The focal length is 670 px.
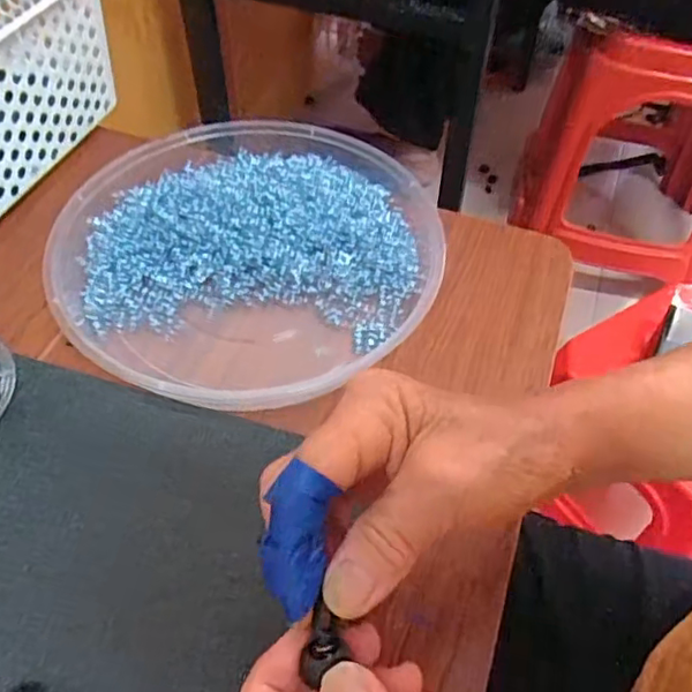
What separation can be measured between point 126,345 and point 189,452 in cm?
8.9

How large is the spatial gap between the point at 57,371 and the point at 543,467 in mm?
277

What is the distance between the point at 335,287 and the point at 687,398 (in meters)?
0.215

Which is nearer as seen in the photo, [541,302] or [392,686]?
[392,686]

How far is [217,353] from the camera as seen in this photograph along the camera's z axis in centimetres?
40.8

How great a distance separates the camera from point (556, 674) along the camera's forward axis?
472 mm

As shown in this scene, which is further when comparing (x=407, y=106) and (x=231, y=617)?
(x=407, y=106)

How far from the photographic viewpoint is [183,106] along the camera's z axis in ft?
3.202

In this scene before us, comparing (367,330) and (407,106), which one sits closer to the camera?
(367,330)

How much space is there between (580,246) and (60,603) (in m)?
0.940

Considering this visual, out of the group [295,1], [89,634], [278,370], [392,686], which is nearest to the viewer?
[392,686]

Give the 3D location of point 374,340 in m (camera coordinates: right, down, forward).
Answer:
(0.017, -0.003, 0.400)

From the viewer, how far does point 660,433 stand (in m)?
0.284

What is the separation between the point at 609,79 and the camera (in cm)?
88.7

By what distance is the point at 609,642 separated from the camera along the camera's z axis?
1.542 feet

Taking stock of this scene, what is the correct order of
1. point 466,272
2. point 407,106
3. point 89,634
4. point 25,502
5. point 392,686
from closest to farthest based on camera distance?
point 392,686
point 89,634
point 25,502
point 466,272
point 407,106

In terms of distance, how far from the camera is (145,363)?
1.307 feet

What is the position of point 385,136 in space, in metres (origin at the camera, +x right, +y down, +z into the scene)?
(0.079, -0.414, 1.328)

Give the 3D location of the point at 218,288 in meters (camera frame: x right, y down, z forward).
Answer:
(-0.080, -0.036, 0.425)

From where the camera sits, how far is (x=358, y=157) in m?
0.475

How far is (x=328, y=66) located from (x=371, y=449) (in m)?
1.096

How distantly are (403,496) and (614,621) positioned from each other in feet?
1.091

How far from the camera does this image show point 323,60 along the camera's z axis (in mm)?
1174
